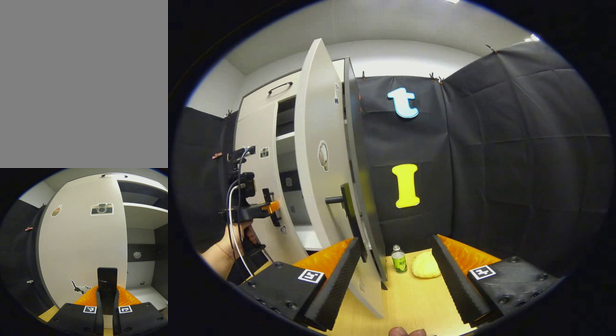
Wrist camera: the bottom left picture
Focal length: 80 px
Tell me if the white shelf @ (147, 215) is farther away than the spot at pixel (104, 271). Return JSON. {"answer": true}
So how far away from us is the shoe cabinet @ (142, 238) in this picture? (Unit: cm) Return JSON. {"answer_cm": 33.5}
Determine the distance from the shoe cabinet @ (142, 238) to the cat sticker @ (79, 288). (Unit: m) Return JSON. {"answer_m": 0.442}
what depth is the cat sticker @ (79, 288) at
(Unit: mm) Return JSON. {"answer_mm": 167}
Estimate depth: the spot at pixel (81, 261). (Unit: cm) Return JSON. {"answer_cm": 15.9}
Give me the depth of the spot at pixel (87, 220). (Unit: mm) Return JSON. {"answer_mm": 152}
